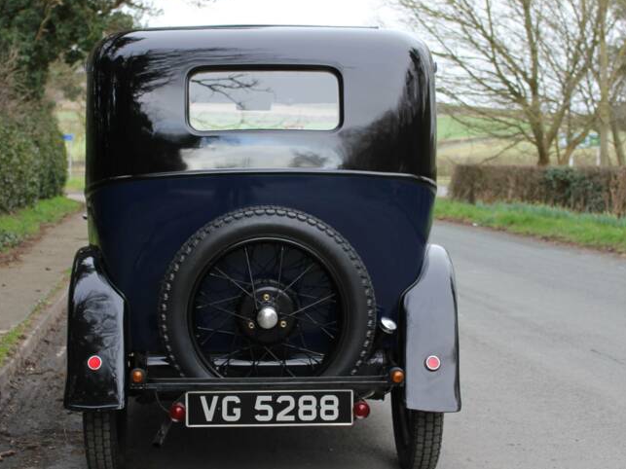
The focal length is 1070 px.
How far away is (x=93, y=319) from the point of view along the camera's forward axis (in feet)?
16.9

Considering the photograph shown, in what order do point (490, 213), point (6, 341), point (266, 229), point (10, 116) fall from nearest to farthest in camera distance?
point (266, 229)
point (6, 341)
point (10, 116)
point (490, 213)

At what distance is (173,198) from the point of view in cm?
529

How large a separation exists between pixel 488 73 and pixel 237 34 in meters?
28.7

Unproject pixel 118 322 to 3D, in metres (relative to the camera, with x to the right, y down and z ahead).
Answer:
(-0.94, 0.43, 5.14)

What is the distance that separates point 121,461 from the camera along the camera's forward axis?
530 centimetres

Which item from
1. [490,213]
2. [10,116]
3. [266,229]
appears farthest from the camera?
[490,213]

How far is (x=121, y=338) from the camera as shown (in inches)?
202

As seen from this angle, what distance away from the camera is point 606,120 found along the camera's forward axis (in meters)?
30.6

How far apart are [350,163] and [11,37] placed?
19970mm

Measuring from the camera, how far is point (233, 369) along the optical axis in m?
5.25

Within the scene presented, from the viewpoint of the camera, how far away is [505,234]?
956 inches

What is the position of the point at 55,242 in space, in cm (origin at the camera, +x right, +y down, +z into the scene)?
(-453, 14, 1861)

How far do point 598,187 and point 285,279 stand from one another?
20.7 metres

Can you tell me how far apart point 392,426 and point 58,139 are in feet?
90.4

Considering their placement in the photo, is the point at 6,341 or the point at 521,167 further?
the point at 521,167

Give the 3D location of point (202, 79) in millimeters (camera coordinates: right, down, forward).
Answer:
(-574, -803, 5526)

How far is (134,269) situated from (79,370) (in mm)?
592

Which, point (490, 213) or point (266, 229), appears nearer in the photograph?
point (266, 229)

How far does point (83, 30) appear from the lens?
23.8 meters

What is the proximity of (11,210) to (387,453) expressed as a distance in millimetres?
16774

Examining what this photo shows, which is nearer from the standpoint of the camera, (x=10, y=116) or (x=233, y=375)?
(x=233, y=375)

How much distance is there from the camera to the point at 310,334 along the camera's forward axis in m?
5.33
